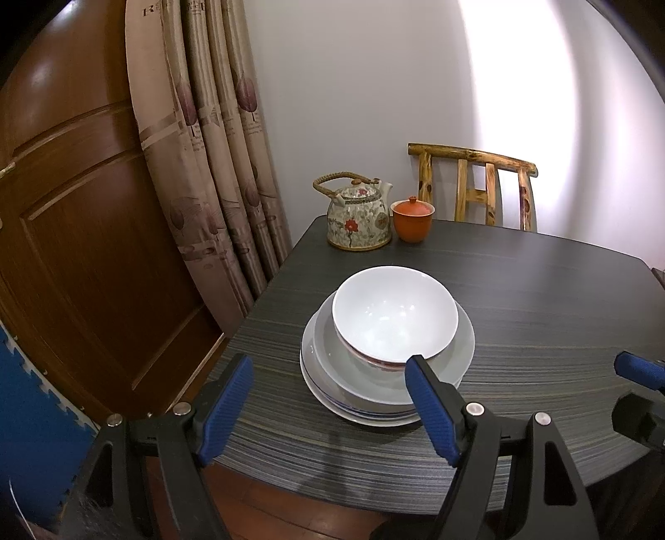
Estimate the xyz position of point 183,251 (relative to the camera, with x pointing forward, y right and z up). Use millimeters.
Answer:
(727, -470, 113)

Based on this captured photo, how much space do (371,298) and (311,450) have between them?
15.9cm

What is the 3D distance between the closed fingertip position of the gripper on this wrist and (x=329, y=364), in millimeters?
73

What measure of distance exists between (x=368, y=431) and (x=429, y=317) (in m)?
0.126

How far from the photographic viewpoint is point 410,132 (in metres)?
0.623

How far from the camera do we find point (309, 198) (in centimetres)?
88.0

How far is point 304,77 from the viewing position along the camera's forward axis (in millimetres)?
599

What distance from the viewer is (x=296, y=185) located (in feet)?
2.844

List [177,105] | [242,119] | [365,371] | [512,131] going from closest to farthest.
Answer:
[365,371] → [177,105] → [512,131] → [242,119]

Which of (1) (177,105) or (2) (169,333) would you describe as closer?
(1) (177,105)

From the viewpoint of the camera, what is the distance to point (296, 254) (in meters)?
0.506

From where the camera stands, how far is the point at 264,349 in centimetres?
31.9

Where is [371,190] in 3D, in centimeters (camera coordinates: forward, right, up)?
(45.8, 8.2, 18.5)

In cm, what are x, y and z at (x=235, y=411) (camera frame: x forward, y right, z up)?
(8.7, -3.6, -4.9)

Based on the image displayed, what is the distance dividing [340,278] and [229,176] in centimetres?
51.0

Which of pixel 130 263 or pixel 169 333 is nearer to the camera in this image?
pixel 130 263

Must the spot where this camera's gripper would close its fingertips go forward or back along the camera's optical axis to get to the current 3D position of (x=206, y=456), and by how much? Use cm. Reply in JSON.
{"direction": "back", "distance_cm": 7.3}

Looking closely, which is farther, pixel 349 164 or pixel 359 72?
pixel 349 164

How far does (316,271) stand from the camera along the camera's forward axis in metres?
0.448

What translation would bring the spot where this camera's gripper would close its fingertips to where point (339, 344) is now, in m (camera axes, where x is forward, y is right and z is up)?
(0.080, 0.010, -0.013)

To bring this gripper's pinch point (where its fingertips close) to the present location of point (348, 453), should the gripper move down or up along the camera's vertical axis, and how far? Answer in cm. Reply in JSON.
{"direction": "down", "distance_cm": 12.3}

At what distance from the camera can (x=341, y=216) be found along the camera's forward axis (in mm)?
461

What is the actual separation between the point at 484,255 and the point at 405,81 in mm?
538

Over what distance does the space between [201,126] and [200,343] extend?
0.777m

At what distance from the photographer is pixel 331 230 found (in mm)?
498

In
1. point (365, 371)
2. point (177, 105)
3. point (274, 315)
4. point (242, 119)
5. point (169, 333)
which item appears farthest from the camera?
point (169, 333)

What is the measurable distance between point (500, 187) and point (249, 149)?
2.705 ft
